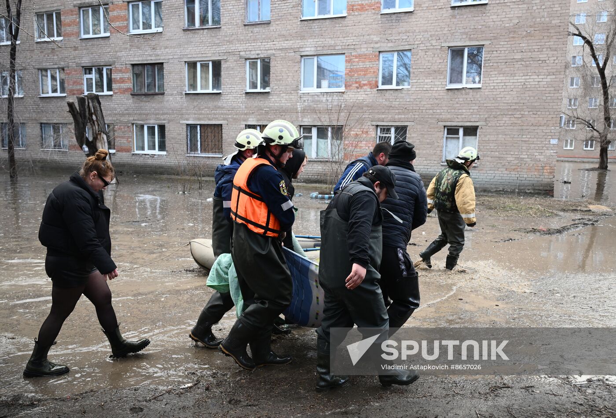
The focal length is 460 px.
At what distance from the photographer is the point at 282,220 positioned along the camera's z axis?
11.2ft

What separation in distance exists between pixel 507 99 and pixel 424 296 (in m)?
12.9

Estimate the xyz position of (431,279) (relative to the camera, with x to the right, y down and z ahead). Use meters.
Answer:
(1.67, 0.95, 6.13)

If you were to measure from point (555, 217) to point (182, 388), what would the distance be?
11.0 meters

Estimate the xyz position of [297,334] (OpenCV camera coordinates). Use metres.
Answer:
(-0.10, 1.22, 4.44)

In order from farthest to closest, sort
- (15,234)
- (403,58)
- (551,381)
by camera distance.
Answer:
(403,58) → (15,234) → (551,381)

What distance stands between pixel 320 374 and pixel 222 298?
3.60ft

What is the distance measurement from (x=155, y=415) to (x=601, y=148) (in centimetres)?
3483

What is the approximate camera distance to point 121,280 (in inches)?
233

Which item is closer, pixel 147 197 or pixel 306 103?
pixel 147 197

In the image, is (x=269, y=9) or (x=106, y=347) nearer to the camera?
(x=106, y=347)

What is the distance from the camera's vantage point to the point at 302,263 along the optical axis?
3.72m

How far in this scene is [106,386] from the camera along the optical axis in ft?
11.0

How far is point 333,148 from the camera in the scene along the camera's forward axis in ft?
58.6

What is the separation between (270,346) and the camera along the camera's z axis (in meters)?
3.99

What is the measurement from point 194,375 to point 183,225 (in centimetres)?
657

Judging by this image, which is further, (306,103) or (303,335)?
(306,103)

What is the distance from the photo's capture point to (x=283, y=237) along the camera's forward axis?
354 cm

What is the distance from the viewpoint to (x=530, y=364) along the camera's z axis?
367 cm

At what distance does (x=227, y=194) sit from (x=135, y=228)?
587 centimetres

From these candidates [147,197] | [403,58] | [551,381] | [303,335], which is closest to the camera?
[551,381]

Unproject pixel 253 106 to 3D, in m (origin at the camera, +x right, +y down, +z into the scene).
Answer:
(-2.36, -4.46, 19.73)

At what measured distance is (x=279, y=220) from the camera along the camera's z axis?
3424 millimetres
